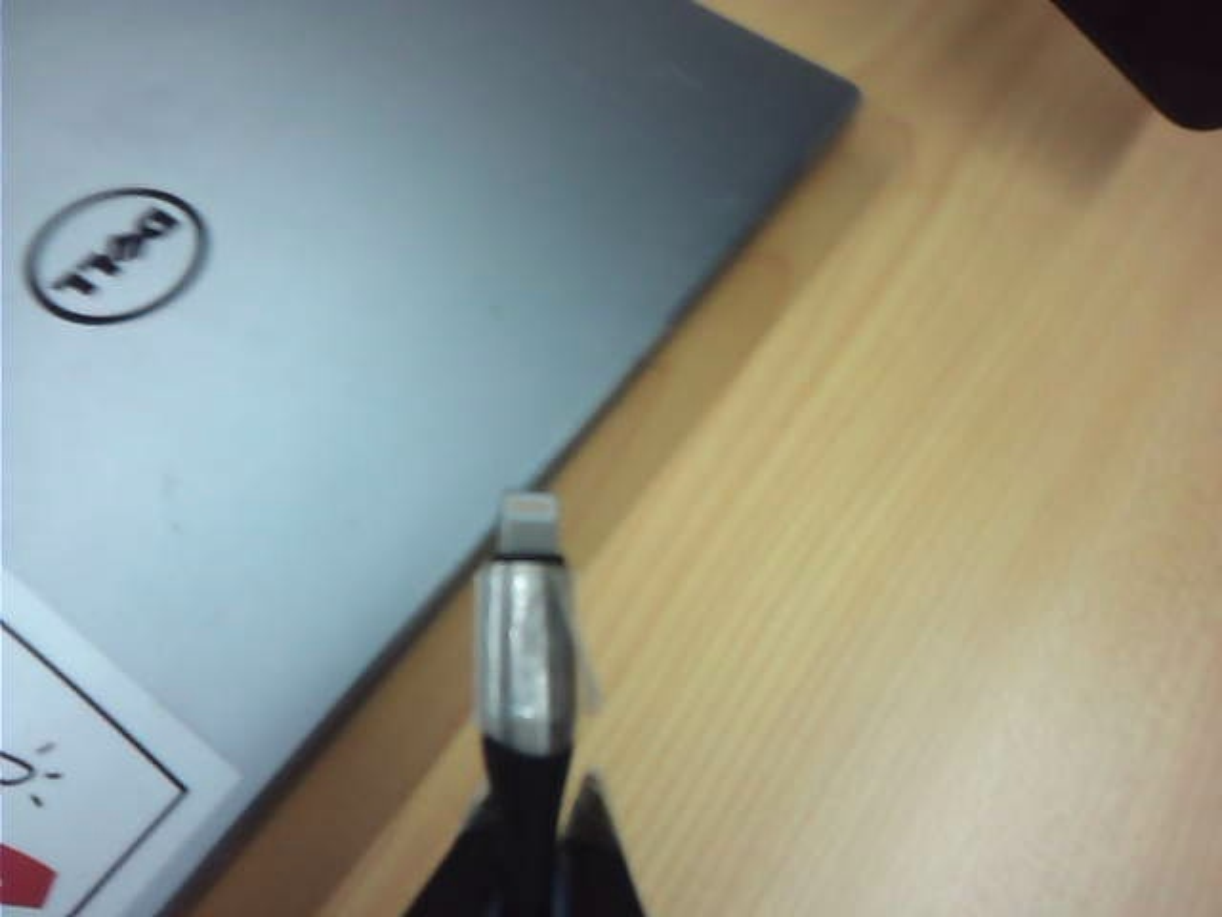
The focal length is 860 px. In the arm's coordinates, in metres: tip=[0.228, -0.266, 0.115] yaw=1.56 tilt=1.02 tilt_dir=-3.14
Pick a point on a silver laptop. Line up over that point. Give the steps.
Silver laptop: pixel (340, 256)
Going straight down, the gripper lands at: (542, 808)
Offset right in the picture ~ -0.061 m
Offset up in the picture ~ 0.128 m
Picture right, in the arm's axes = (cos(yaw), sin(yaw)) = (cos(1.56), sin(1.56)) = (0.011, 1.000)
Picture up, in the arm's axes = (-sin(yaw), cos(yaw)) = (-1.000, 0.011)
Move = offset right * picture right + offset up * picture up = -0.061 * (0.011, 1.000) + 0.128 * (-1.000, 0.011) = (-0.129, -0.060) m
New position = tip + move = (0.228, -0.266) + (-0.129, -0.060) = (0.099, -0.326) m
Length of the move = sqrt((-0.129)**2 + (-0.060)**2) = 0.142 m
Lined up to begin with (within 0.02 m)? 0.142 >= 0.02, so no
